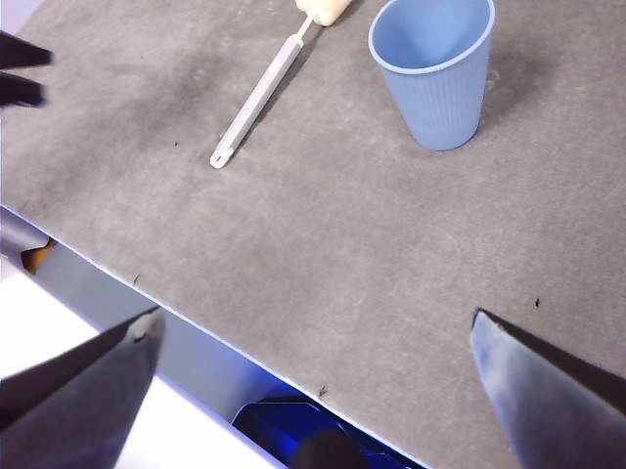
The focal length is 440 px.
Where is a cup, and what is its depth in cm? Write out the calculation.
Pixel: (436, 79)
Edge pixels: (382, 75), (487, 75)
Span in the image = 487 - 382 = 105 px
Physical span ≈ 7.4 cm
Distance from the camera = focal length · physical span / span in the image = 440 · 7.4 / 105 = 31.0 cm
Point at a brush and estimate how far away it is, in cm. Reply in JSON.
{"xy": [259, 97], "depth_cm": 46.5}
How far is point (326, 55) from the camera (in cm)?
46.8
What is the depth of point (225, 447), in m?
0.326
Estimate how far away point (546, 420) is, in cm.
9.8
